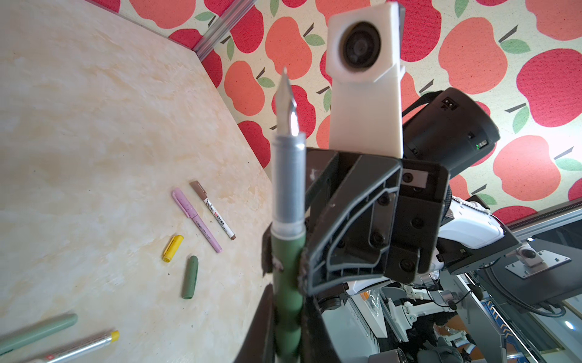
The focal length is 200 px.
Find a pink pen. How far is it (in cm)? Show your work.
Position in the image: (178, 195)
Edges: (174, 190), (219, 252)
Size in the image = sqrt((219 - 174)**2 + (252 - 190)**2) = 77 px
True size ~ 13.6 cm
Distance = focal length * true size / size in the image = 200 * 13.6 / 77 = 35.3 cm
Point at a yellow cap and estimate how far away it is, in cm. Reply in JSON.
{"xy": [174, 243], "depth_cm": 31.6}
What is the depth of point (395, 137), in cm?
11.9
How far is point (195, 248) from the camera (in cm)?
35.3
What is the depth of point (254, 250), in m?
0.48
